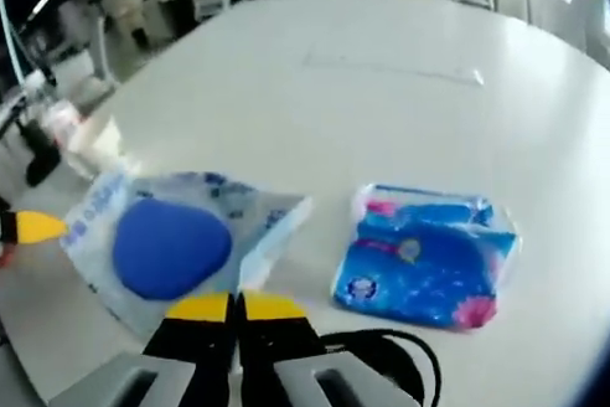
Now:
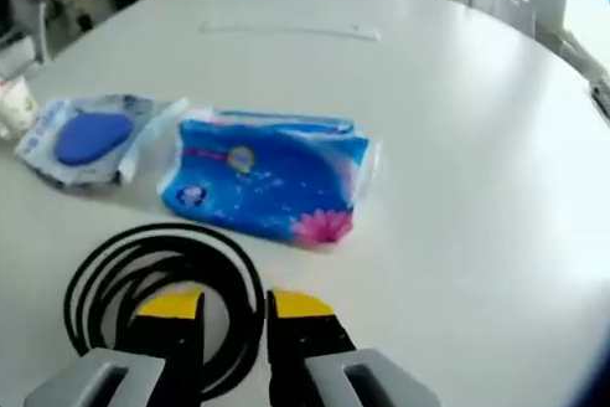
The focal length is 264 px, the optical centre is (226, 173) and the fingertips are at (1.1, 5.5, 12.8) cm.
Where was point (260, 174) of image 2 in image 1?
[423, 265]
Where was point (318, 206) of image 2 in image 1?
[468, 294]
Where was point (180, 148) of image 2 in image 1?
[353, 240]
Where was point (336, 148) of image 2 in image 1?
[488, 240]
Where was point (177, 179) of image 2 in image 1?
[344, 271]
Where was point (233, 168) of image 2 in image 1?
[401, 259]
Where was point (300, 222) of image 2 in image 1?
[457, 310]
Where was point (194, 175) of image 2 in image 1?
[362, 267]
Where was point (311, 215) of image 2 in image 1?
[464, 302]
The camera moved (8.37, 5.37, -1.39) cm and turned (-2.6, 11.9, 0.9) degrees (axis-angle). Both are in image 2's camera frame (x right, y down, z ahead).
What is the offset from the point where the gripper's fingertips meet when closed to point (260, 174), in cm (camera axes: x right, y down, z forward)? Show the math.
Match in image 1: (423, 265)
Lens distortion: too large to triangulate
Depth ≈ 18.0 cm
Right of the camera = (x − centre x) × depth / focal length = (260 − 226) × 18.0 / 264 = 2.3 cm
Down from the camera = (y − centre y) × depth / focal length = (174 − 173) × 18.0 / 264 = 0.1 cm
From the fingertips = (right, down, depth) − fingertips = (2.3, 0.1, 18.0) − (1.1, 5.5, 12.8) = (1.2, -5.4, 5.2) cm
Between the fingers? no
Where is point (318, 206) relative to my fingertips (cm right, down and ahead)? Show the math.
Match in image 1: (468, 294)
Lens distortion: too large to triangulate
Depth ≈ 15.6 cm
Right of the camera ≈ 5.7 cm
Down from the camera ≈ 2.0 cm
From the fingertips = (right, down, depth) − fingertips = (5.7, 2.0, 15.6) − (1.1, 5.5, 12.8) = (4.6, -3.5, 2.8) cm
Between the fingers? no
